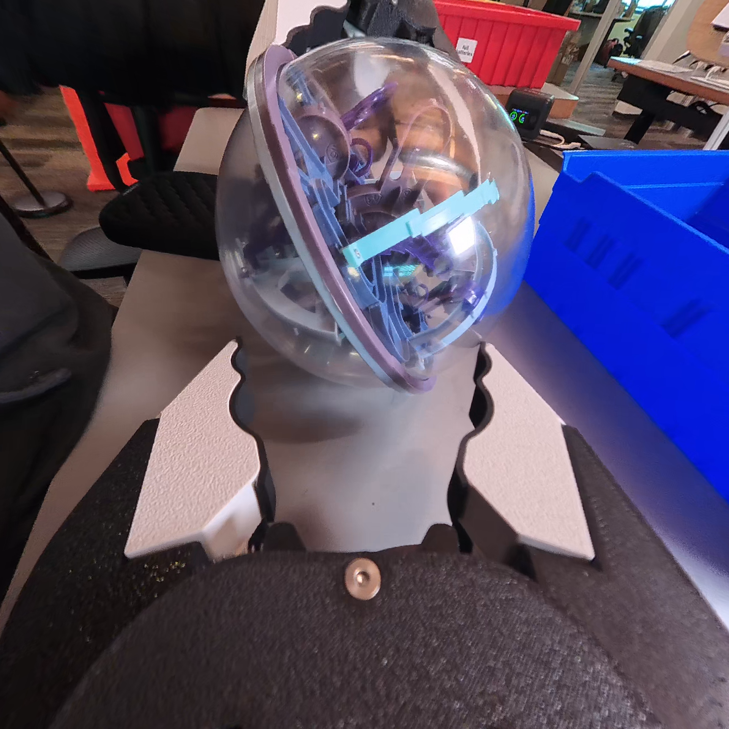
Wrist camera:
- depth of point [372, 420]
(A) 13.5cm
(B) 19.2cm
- (B) 19.2cm
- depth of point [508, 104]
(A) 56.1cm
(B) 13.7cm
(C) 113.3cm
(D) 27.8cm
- (A) 56.1cm
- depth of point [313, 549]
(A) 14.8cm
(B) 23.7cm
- (A) 14.8cm
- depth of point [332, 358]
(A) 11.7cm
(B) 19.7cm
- (A) 11.7cm
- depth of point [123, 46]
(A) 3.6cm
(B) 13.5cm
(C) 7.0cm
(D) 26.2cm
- (D) 26.2cm
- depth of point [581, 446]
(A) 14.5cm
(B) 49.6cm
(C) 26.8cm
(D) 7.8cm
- (D) 7.8cm
